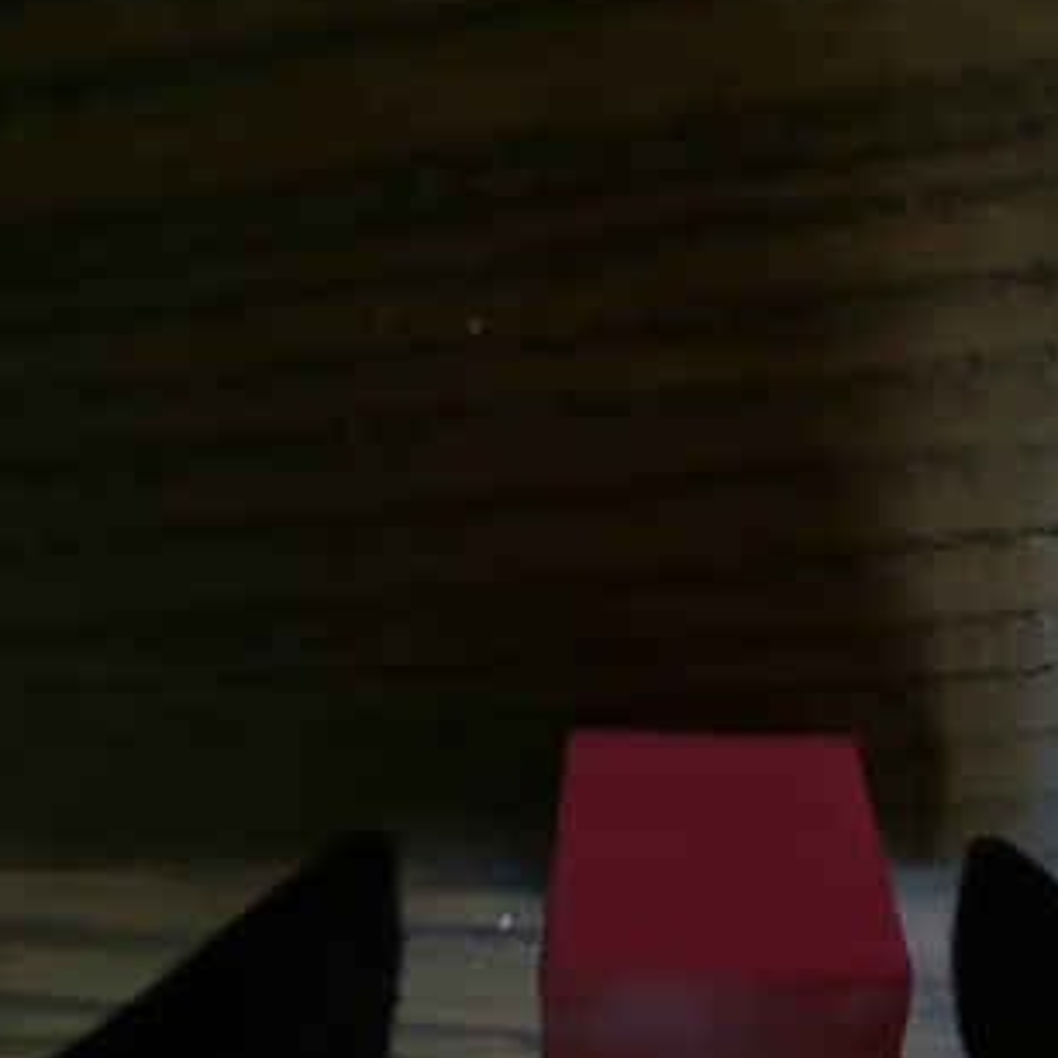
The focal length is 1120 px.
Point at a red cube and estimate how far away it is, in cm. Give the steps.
Location: (728, 952)
Edges: (549, 918), (897, 918)
Span in the image = 897 − 549 = 348 px
Actual span ≈ 2.4 cm
Distance from the camera = focal length × actual span ÷ span in the image = 1120 × 2.4 ÷ 348 = 7.7 cm
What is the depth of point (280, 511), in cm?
9.1
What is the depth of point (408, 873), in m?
0.104
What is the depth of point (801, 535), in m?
0.090
